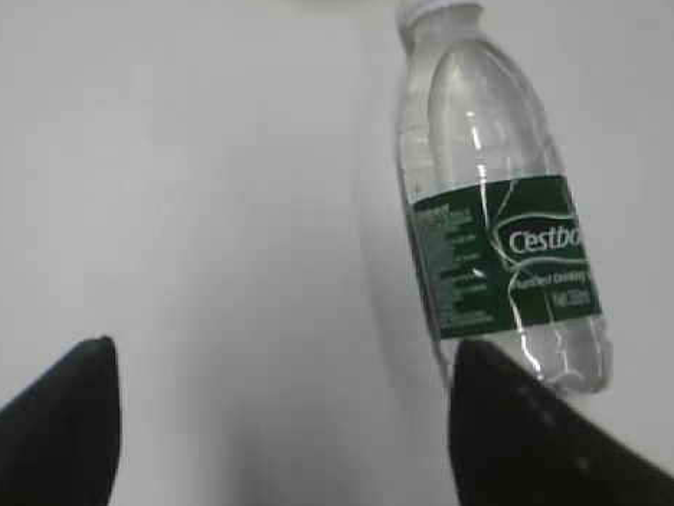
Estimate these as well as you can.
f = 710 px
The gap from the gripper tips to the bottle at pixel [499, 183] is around 16.4 cm.
